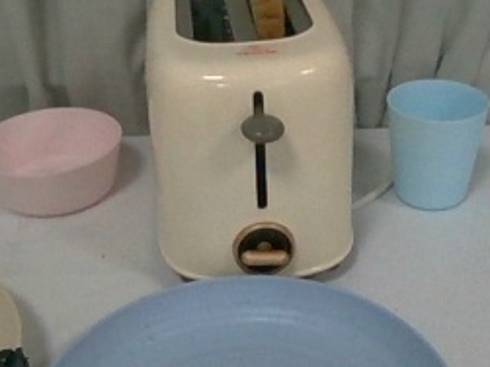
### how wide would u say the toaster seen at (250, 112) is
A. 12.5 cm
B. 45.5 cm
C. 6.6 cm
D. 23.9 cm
A.

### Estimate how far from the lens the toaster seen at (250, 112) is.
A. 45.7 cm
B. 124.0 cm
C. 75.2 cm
A.

